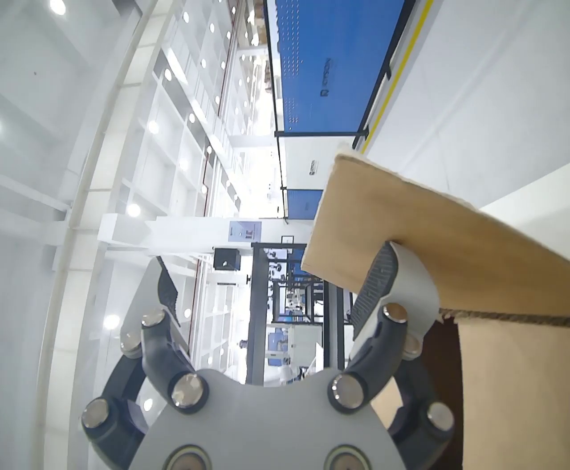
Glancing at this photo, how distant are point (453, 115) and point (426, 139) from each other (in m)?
0.280

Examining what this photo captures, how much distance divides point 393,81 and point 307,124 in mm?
1058

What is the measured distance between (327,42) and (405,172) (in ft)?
4.383

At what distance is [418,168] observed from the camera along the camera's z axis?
5.096 feet

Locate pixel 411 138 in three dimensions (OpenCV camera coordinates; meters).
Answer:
(1.057, -0.752, 1.642)

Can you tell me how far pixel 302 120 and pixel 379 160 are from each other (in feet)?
3.477

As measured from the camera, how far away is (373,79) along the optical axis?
6.762ft

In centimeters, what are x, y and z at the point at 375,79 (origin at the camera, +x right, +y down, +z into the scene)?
(97.2, -154.0, 205.0)

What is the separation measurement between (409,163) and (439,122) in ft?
1.371

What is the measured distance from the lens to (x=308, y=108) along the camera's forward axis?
2.476 meters

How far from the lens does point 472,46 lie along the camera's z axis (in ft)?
3.157

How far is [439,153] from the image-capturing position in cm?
129.7

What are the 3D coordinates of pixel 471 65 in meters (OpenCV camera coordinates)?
(1.000, -0.872, 0.988)

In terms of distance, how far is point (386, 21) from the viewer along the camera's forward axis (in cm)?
157.1

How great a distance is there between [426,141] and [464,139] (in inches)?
14.94

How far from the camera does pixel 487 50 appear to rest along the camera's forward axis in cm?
87.1

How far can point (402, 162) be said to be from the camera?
1.810 metres

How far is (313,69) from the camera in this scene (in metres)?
2.040
